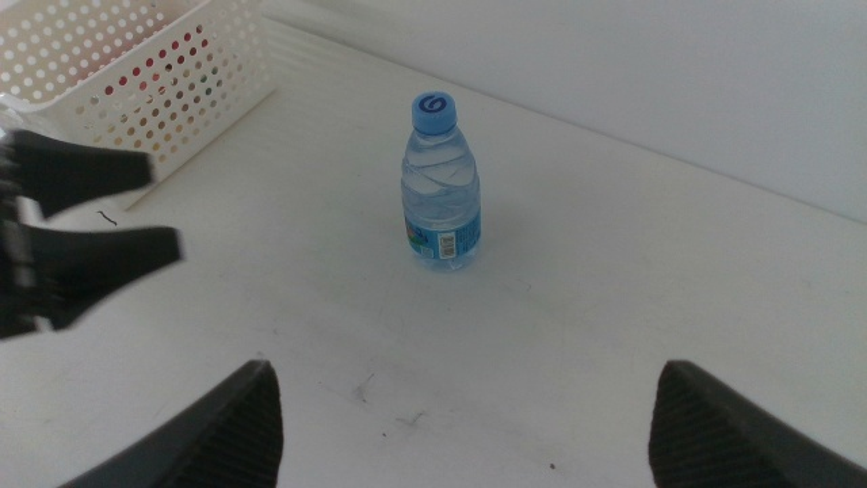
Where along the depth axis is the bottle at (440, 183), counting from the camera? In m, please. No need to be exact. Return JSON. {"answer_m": 0.46}
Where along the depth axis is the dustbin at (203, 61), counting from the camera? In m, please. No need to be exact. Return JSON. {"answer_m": 0.61}
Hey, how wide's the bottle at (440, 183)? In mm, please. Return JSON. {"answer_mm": 60}
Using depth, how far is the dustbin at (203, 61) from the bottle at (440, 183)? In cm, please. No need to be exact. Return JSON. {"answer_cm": 31}
